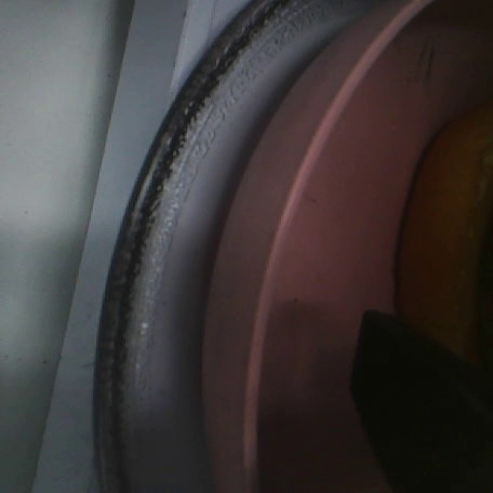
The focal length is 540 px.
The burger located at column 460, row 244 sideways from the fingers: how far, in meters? Right: 0.088 m
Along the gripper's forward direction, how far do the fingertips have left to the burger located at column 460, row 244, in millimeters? 48 mm
